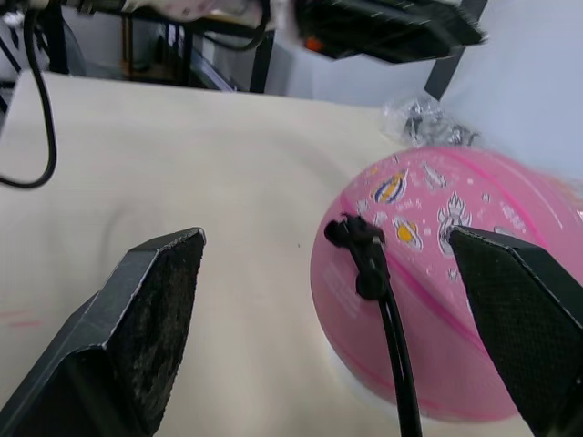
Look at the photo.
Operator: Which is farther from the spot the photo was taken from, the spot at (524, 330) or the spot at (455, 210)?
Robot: the spot at (455, 210)
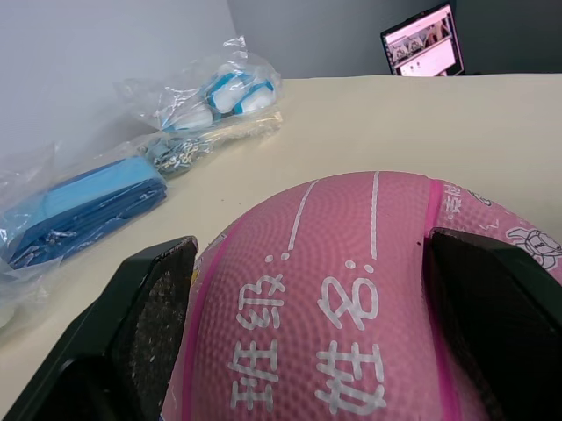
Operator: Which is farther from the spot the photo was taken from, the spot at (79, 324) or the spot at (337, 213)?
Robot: the spot at (337, 213)
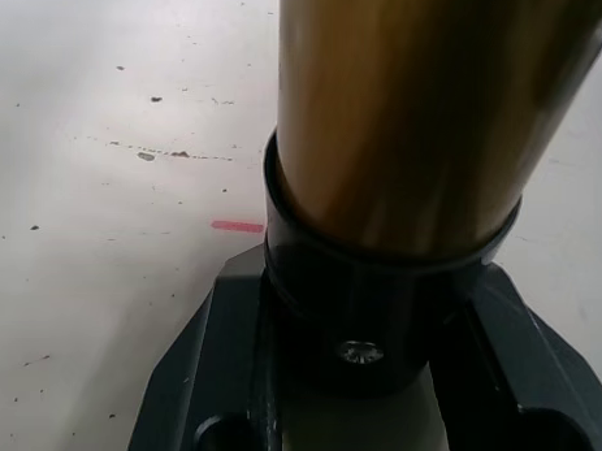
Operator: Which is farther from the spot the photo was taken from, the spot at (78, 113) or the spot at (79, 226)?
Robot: the spot at (78, 113)
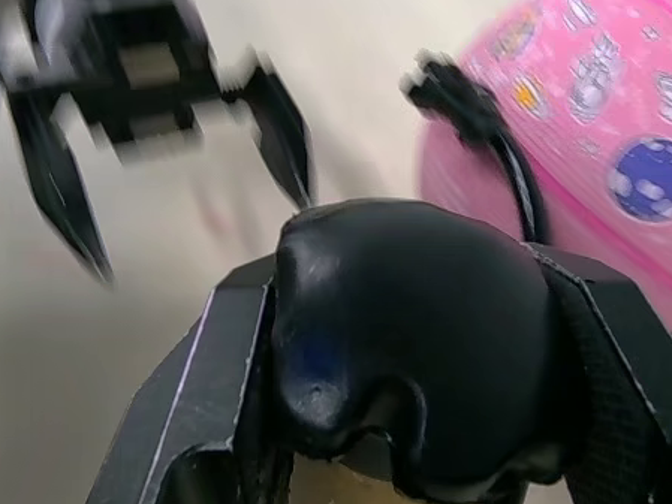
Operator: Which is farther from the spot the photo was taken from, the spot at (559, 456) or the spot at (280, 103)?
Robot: the spot at (280, 103)
